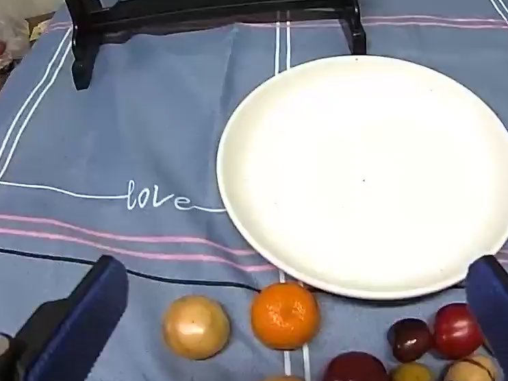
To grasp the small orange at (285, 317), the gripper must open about 2 inches.
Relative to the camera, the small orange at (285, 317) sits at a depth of 10 inches.
